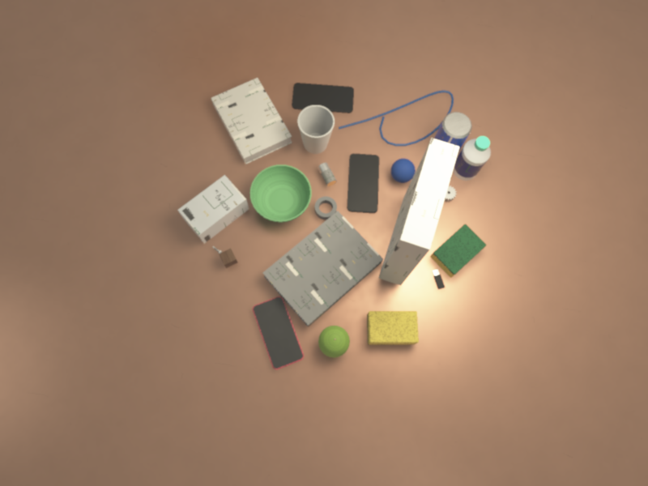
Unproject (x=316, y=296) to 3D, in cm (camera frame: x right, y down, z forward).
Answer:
(-1.6, 11.3, 107.9)

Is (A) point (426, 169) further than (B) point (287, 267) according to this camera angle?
No

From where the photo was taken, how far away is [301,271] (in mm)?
1094

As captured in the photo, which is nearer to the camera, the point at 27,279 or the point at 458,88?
the point at 27,279

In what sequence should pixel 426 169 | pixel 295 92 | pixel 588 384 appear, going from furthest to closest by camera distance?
pixel 295 92
pixel 588 384
pixel 426 169

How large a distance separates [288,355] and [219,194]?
1.245 ft

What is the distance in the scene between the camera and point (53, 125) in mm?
1218

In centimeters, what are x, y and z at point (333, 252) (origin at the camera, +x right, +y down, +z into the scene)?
(2.0, 2.0, 110.9)

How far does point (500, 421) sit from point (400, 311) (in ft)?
0.997

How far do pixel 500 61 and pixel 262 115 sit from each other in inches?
25.03

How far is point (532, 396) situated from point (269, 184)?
0.735 metres

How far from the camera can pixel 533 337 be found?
3.614 feet

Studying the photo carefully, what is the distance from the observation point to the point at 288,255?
1.104 metres

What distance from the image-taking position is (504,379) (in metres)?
1.073

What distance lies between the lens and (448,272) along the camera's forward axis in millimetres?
1123

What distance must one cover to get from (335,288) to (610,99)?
0.864 meters

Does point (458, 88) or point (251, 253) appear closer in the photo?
point (251, 253)

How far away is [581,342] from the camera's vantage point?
3.614ft

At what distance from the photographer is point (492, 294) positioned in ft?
3.698

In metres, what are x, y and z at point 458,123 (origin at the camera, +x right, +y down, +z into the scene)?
(0.296, -0.262, 1.114)

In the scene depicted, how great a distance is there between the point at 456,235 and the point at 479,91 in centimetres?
41.0

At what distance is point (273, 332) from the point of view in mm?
1079

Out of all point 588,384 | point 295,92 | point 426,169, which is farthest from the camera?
point 295,92
